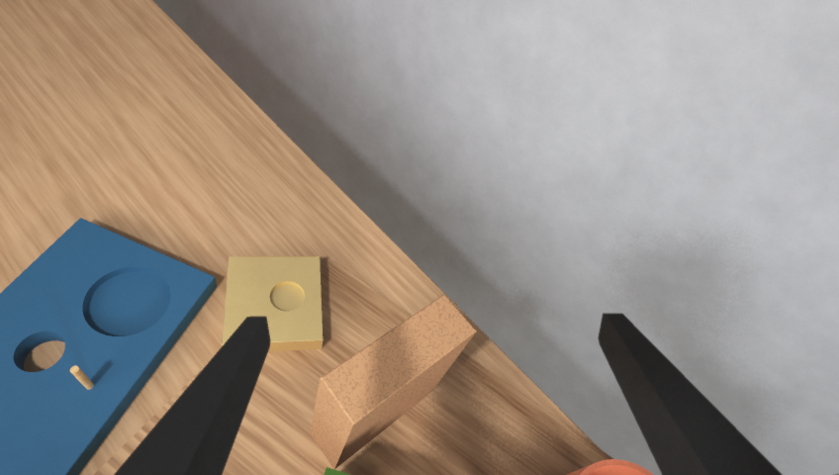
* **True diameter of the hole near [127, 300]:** 53 mm
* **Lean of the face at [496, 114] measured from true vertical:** 0°
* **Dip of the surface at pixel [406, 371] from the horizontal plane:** 0°
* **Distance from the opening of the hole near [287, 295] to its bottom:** 4 mm
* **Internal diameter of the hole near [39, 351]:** 27 mm
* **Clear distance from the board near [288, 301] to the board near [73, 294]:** 8 mm
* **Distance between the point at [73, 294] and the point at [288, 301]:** 139 mm
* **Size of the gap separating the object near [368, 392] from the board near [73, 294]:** 111 mm
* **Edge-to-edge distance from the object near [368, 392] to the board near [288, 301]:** 45 mm
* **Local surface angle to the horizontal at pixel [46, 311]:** 0°
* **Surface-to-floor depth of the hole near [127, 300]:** 7 mm
